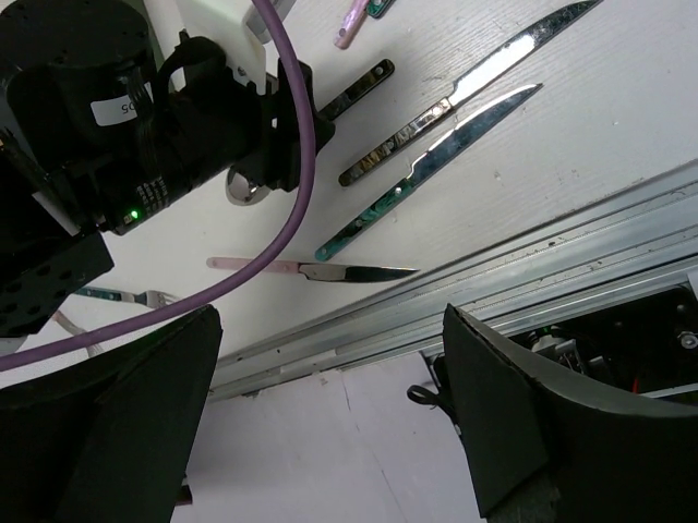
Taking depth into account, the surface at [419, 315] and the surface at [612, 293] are 157 mm apart.
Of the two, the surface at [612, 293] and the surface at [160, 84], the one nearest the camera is the surface at [160, 84].
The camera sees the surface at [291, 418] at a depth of 467 mm.
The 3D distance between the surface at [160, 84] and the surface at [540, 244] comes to 287 mm.
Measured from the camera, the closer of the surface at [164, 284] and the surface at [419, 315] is the surface at [419, 315].
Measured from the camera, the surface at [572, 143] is 310 mm away.
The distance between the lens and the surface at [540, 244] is 339 mm.
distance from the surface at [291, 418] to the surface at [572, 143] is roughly 377 mm
